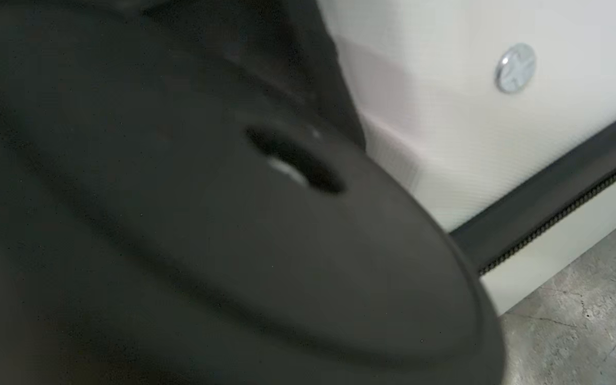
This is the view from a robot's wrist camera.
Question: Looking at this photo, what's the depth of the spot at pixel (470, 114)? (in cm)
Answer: 7.9 centimetres.

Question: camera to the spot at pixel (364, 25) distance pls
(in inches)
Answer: 2.7 inches.

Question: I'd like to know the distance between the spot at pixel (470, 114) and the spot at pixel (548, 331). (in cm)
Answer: 16.2 centimetres.

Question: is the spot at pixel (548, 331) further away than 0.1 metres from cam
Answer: Yes.

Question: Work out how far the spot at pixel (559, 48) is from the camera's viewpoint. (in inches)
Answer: 3.1 inches.

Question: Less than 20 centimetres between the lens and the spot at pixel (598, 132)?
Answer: Yes.

